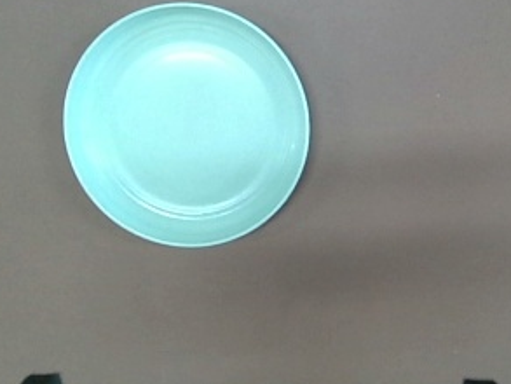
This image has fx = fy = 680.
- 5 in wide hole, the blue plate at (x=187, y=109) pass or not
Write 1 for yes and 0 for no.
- 0
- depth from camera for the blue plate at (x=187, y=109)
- The depth is 56.0 cm.
